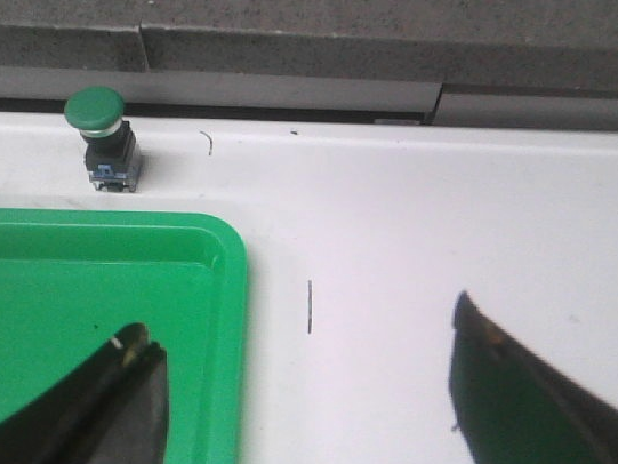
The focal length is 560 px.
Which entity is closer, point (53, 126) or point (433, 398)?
point (433, 398)

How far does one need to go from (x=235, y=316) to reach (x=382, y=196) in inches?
6.08

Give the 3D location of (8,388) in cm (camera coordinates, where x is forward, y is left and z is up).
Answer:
(33.3, 17.7, -9.1)

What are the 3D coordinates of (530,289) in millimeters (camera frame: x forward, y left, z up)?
(393, -151, -39)

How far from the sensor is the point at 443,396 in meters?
0.35

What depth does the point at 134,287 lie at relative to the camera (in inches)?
14.62

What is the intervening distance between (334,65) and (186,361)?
0.751 ft

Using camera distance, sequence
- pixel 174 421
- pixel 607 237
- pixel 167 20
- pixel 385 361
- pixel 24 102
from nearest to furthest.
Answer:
pixel 174 421, pixel 385 361, pixel 167 20, pixel 607 237, pixel 24 102

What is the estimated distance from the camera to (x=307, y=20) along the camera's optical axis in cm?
39.4

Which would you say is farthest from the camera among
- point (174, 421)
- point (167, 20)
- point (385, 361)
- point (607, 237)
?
point (607, 237)

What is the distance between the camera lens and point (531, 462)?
0.271 feet

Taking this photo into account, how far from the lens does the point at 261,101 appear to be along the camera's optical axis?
0.46 m

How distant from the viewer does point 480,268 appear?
0.40 meters

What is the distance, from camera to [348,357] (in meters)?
0.36

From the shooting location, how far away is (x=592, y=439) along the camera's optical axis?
72mm

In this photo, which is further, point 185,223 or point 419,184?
point 419,184

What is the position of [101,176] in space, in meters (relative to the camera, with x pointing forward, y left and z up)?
(0.397, 0.148, 0.039)

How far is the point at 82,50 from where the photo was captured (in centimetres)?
39.1

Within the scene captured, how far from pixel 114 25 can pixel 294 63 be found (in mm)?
126

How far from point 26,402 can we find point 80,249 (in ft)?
0.32

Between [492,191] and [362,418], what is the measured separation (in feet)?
0.67

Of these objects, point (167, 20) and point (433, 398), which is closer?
point (433, 398)

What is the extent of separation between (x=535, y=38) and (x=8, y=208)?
0.38 meters
